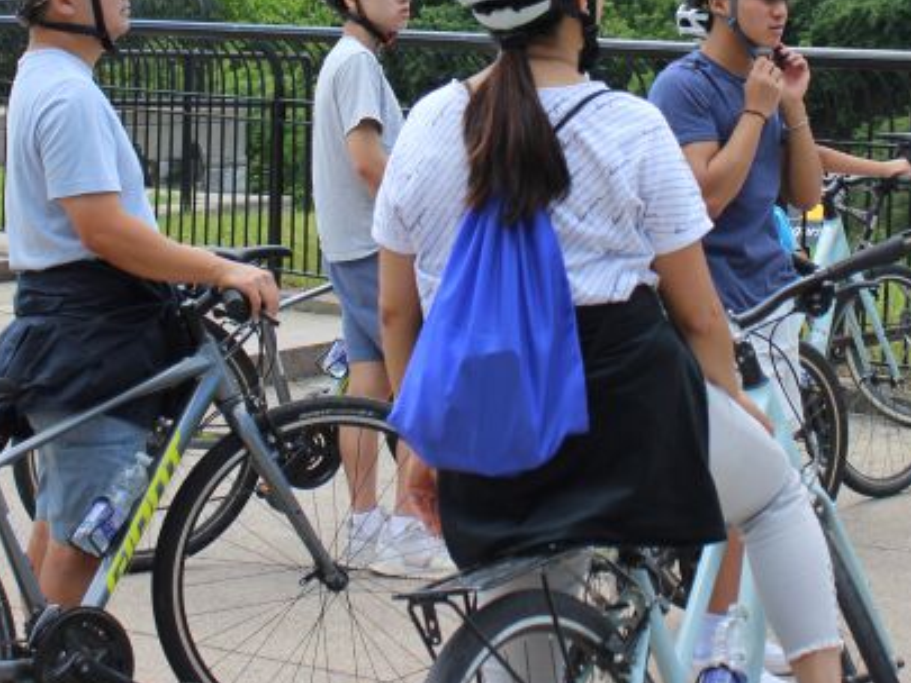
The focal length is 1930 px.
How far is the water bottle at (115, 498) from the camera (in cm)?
413.7
